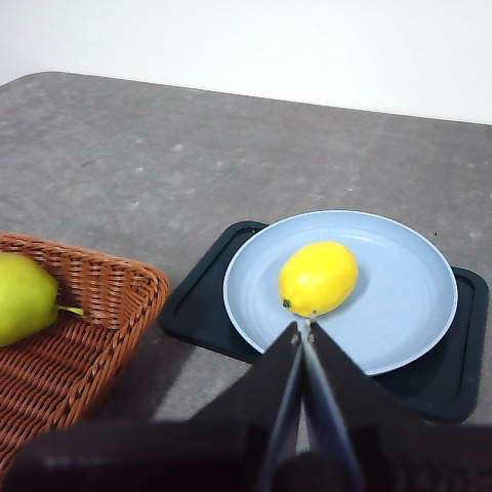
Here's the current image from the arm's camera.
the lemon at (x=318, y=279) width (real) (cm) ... 7
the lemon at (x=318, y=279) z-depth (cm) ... 36
